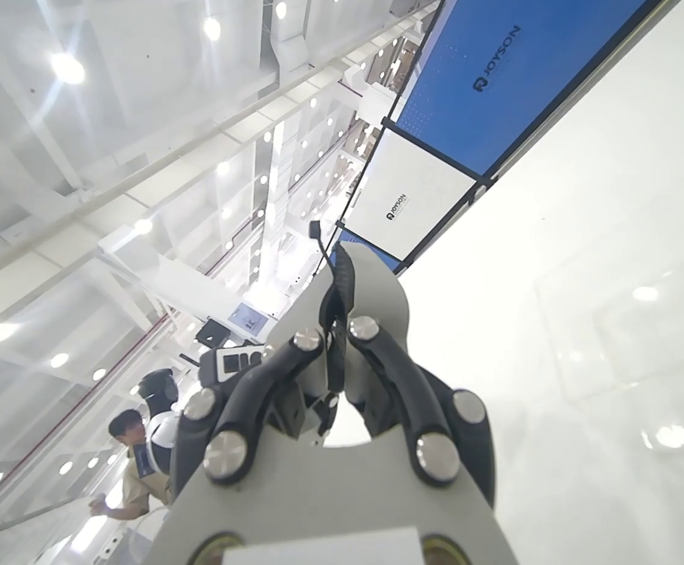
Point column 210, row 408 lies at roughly 8cm from the camera.
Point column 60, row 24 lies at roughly 323cm from the camera.
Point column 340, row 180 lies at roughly 794cm from the camera.
